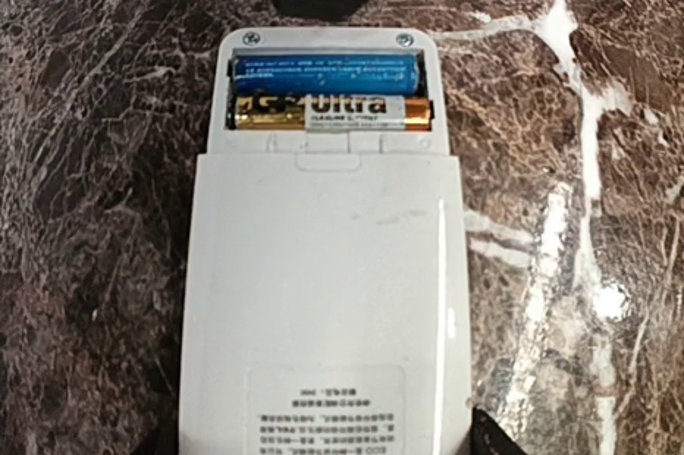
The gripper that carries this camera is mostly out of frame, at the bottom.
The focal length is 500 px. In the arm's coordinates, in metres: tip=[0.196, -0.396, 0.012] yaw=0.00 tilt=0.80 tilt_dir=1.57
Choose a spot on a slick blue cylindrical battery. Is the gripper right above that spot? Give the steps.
Slick blue cylindrical battery: at (329, 74)
Where the gripper would land: (324, 441)
Error right in the picture: about 0.003 m
Error up in the picture: about 0.078 m
Picture right, in the arm's axes = (cos(yaw), sin(yaw)) = (cos(0.00), sin(0.00)) = (1.000, 0.000)
Picture up, in the arm's axes = (-sin(yaw), cos(yaw)) = (0.000, 1.000)
Move = error right * picture right + error up * picture up = 0.003 * (1.000, 0.000) + 0.078 * (0.000, 1.000) = (0.003, 0.078) m
Goal = tip + move = (0.196, -0.396) + (0.003, 0.078) = (0.199, -0.318) m
Length of the move = sqrt(0.003^2 + 0.078^2) = 0.078 m
Lined up (within 0.02 m)? 0.078 >= 0.02, so no
